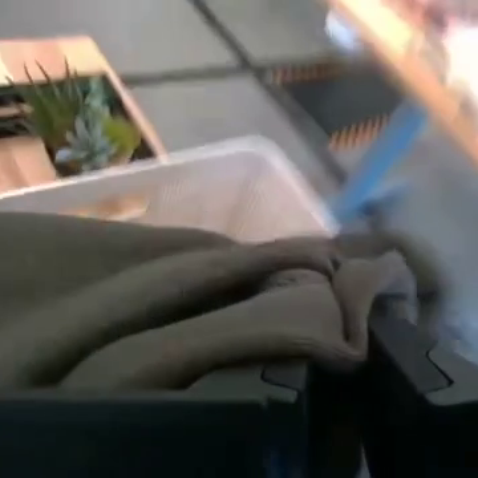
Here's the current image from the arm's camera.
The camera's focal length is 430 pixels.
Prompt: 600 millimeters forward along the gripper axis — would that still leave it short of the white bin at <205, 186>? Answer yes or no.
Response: No

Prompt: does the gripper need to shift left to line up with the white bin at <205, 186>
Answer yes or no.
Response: Yes

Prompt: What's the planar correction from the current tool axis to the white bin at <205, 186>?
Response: Left by 84 millimeters, down by 32 millimeters

